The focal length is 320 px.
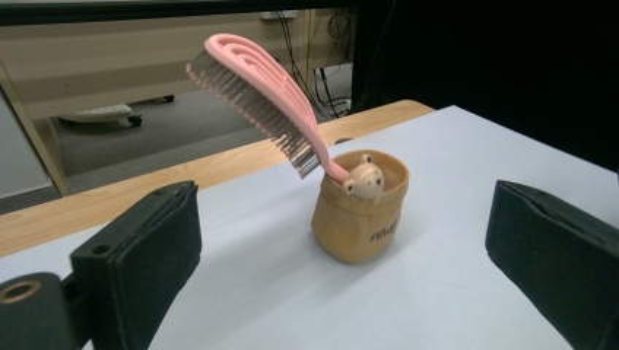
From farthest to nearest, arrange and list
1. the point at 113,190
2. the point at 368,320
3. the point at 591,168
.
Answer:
the point at 591,168
the point at 113,190
the point at 368,320

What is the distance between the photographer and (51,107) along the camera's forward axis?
111.5 centimetres

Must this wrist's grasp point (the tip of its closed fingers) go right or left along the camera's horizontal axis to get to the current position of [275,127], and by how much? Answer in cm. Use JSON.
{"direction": "left", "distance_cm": 3.2}

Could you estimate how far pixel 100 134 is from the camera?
5.332ft

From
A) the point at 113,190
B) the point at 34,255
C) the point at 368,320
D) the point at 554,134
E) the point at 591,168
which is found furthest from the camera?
the point at 554,134

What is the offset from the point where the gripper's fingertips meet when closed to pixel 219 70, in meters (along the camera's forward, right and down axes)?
(0.069, -0.062, -0.068)

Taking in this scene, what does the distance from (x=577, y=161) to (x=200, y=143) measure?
1499mm

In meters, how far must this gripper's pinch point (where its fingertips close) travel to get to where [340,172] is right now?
0.15

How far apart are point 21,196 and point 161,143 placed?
583mm

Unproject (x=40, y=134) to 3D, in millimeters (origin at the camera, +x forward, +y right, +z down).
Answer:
(1154, -991, -149)

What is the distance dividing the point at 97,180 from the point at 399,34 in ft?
4.77

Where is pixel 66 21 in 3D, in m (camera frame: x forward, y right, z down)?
(0.756, -0.585, -0.371)

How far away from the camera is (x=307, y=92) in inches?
67.69

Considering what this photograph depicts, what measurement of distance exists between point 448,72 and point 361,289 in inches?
54.19

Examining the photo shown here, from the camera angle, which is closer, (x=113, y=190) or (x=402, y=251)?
(x=402, y=251)

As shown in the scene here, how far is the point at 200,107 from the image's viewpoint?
1.96 m

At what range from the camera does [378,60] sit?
4.690 feet

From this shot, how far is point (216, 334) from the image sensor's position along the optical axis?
233 millimetres

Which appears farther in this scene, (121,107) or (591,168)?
(121,107)

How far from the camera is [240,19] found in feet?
4.31

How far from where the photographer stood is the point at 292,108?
19.5cm

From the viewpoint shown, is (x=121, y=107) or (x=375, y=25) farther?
(x=121, y=107)

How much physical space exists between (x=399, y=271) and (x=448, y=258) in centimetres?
5.5

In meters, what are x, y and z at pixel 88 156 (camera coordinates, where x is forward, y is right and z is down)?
(1.463, -1.031, -0.087)

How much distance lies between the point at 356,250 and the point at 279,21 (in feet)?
4.53

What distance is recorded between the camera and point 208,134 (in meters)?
1.69

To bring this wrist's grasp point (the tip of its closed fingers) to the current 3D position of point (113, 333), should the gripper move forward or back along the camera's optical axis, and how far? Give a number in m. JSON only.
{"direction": "back", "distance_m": 0.054}
